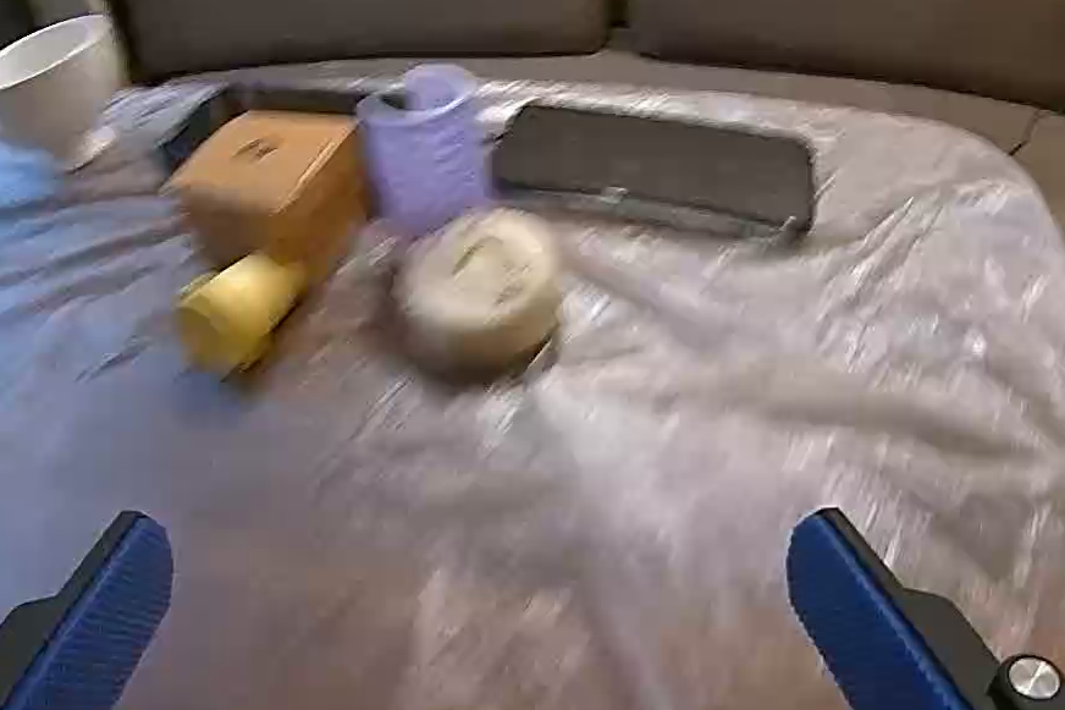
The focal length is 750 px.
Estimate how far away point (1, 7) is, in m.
1.263
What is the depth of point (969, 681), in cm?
6.4
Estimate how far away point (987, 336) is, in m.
0.242
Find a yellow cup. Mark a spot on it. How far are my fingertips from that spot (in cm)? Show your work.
Where the fingertips would meet: at (495, 524), depth ≈ 12.9 cm
Yellow cup: at (227, 312), depth ≈ 24.7 cm
Forward = object depth − fingertip depth = 24.7 − 12.9 = 11.8 cm
Right of the fingertips ≈ -9.0 cm
Down from the fingertips ≈ -3.8 cm
Straight-line distance = √(forward² + right² + down²) = √(11.8² + (-9.0)² + (-3.8)²) = 15.3 cm
